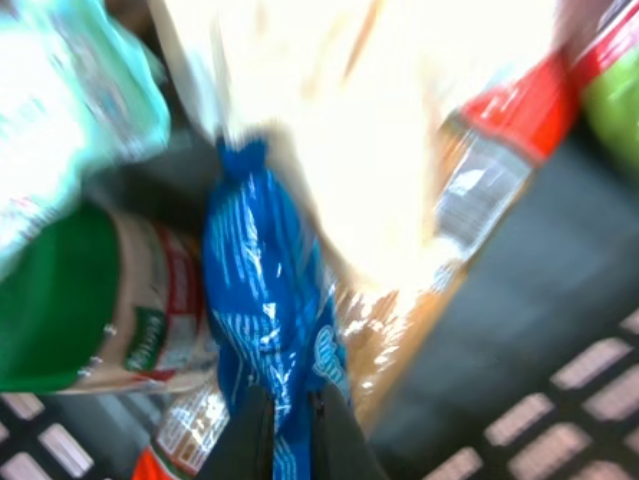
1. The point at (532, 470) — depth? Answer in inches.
~6.9in
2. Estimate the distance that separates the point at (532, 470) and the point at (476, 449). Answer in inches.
~1.2in
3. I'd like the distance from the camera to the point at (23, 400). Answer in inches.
~8.0in
